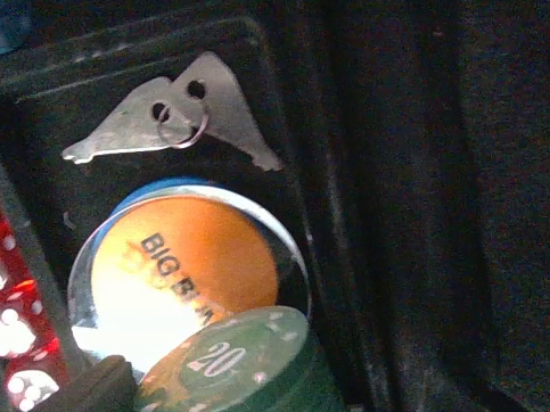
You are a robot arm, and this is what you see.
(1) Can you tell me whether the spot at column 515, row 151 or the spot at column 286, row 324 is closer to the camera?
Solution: the spot at column 515, row 151
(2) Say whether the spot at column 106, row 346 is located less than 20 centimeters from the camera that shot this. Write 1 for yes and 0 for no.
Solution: 1
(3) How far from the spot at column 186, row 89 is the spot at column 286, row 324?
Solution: about 6 centimeters
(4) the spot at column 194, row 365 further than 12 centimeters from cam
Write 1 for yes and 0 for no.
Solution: 0
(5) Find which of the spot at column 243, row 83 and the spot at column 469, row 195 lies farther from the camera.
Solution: the spot at column 243, row 83
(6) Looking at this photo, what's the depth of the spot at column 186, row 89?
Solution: about 11 centimeters
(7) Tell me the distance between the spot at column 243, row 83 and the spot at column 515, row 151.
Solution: about 6 centimeters
